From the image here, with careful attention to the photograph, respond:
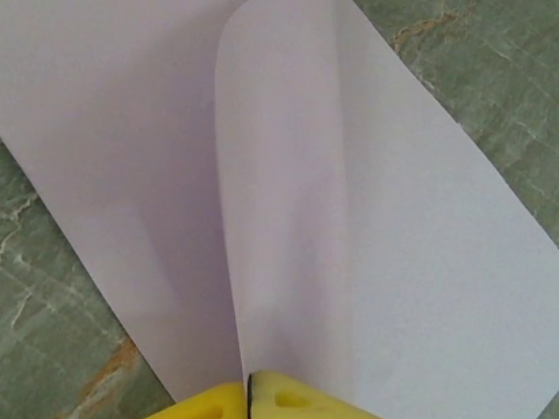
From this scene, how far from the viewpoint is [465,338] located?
11.8 cm

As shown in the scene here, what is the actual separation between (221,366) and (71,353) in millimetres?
27

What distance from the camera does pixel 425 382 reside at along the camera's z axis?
0.111 m

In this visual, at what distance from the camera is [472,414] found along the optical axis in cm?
11.2

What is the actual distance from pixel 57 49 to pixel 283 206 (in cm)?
5.7

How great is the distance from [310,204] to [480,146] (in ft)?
0.182

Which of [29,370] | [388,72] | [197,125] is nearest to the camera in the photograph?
[29,370]

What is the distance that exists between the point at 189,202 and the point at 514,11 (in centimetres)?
12.6

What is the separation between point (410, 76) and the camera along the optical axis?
0.142m

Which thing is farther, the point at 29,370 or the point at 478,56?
the point at 478,56

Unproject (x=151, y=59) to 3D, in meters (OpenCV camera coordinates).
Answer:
(-0.028, -0.033, 0.115)

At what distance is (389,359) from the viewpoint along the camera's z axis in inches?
4.33

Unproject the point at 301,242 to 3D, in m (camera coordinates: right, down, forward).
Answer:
(0.004, 0.007, 0.111)

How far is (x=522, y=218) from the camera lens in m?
0.137

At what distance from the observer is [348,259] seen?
0.114 meters

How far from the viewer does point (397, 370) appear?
110 mm

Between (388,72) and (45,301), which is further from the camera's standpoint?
(388,72)

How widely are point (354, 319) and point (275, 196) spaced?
1.18 inches

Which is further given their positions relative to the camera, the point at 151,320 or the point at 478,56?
the point at 478,56

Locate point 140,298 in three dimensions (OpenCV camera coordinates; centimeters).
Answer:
(-2.6, 1.6, 9.7)

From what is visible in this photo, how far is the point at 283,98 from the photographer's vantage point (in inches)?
4.81

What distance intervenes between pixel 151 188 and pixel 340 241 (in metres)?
0.041

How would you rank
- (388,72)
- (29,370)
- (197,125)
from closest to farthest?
(29,370)
(197,125)
(388,72)
